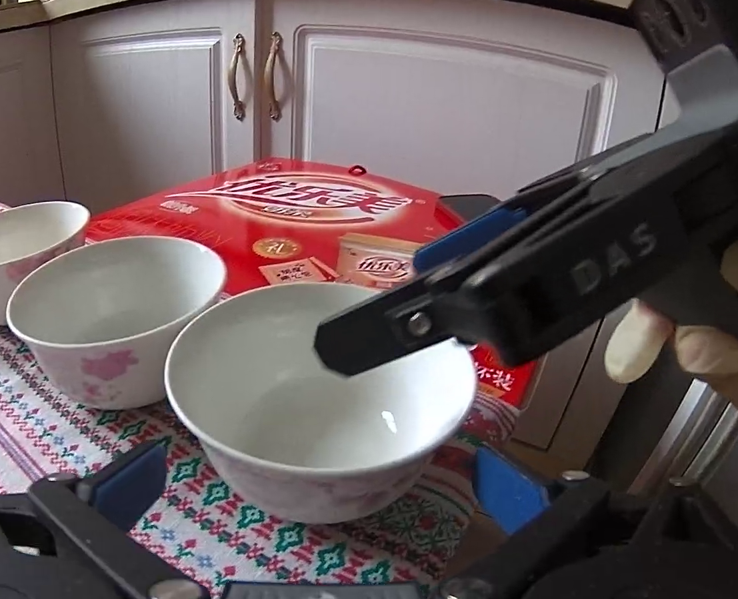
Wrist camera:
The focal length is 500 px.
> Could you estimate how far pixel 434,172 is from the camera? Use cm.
67.8cm
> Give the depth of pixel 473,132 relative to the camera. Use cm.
62.8cm
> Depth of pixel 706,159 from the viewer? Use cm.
8.8cm
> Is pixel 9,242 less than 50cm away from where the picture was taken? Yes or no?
Yes
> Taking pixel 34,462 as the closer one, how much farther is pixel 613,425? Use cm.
57.3cm
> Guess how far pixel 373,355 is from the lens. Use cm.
13.4cm
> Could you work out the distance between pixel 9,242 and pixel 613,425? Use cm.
84.9cm
